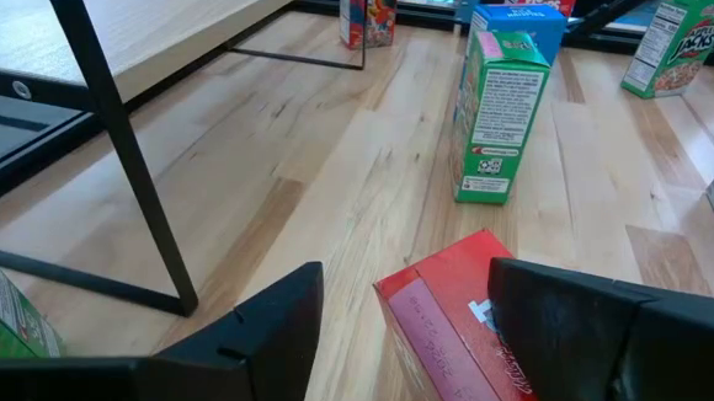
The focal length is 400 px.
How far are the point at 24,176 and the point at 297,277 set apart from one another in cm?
37.9

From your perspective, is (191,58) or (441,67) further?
(441,67)

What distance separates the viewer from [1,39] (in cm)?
17.8

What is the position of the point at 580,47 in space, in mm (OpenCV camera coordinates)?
(375, -257, 658)

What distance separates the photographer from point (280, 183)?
1.154ft

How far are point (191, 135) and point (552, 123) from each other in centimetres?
39.5

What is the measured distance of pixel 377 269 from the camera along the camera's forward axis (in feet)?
0.913

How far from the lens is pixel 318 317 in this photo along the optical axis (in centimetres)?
9.7

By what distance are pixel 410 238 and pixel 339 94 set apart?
251 millimetres

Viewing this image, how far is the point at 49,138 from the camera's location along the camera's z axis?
38.3 centimetres

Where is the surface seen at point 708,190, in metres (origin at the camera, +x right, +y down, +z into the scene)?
(0.326, -0.010, 0.357)

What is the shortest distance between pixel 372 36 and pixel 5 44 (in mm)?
494

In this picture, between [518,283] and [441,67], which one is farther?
[441,67]

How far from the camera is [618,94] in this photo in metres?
0.523

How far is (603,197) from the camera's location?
35.1 cm

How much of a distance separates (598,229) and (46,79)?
36.4cm

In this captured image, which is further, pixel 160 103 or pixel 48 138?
pixel 160 103

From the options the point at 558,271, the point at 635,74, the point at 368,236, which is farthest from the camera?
the point at 635,74

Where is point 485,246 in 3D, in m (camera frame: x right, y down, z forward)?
(0.040, 0.014, 0.122)

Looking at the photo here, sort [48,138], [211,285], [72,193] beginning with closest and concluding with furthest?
1. [211,285]
2. [72,193]
3. [48,138]

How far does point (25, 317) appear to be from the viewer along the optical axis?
0.192 m

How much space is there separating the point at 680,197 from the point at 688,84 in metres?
0.275

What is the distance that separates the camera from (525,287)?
0.277ft
